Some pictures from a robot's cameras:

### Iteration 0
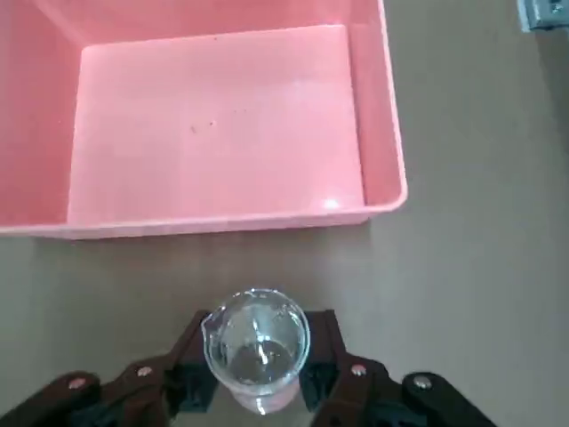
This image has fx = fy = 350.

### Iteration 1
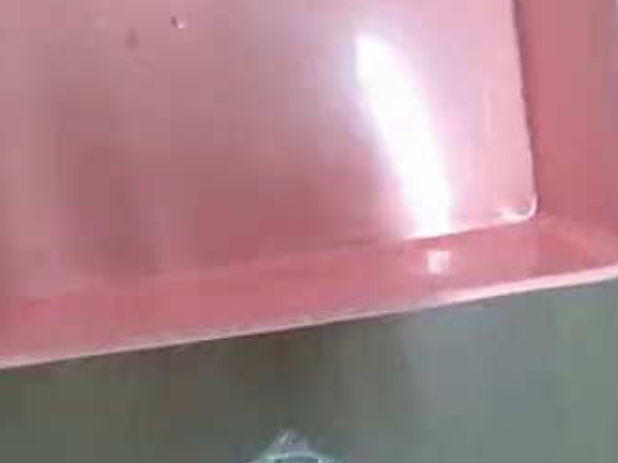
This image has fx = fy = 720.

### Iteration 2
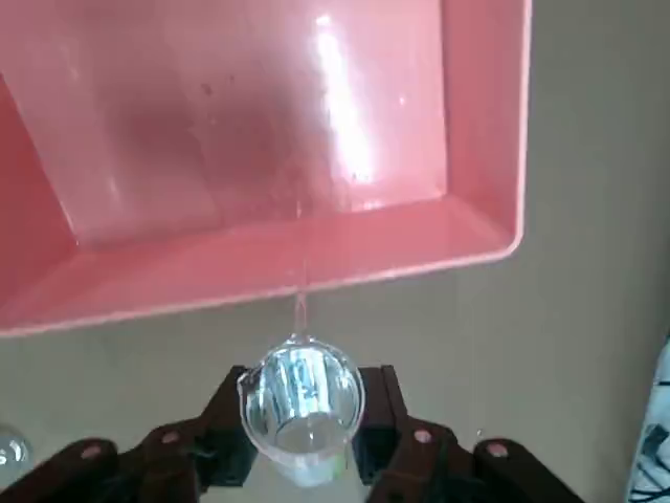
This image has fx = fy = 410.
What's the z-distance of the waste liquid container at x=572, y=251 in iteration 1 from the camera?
0.255 m
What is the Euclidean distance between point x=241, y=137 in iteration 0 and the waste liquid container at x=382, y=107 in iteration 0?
0.151 m

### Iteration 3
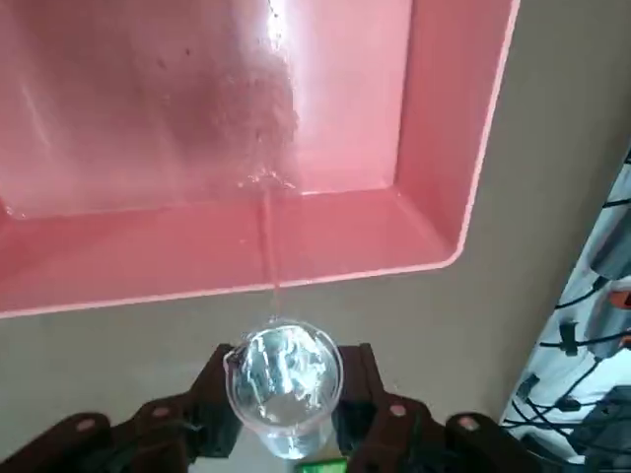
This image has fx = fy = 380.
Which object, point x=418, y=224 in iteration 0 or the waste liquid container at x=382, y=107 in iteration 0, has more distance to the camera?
Point x=418, y=224 in iteration 0
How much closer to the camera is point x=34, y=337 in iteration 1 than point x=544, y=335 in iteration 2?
0.130 m
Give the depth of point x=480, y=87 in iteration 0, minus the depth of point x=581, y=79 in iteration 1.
0.091 m
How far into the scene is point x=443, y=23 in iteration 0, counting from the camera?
0.368 m
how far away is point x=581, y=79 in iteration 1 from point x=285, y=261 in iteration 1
0.149 m
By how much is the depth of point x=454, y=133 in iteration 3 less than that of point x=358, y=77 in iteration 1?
0.102 m
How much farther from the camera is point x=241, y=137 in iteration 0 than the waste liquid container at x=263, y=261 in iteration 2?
0.078 m
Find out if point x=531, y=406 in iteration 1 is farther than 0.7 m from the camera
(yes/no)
No
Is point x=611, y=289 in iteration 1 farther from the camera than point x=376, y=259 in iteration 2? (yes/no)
Yes
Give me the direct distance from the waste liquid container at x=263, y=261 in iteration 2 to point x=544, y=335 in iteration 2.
0.293 m
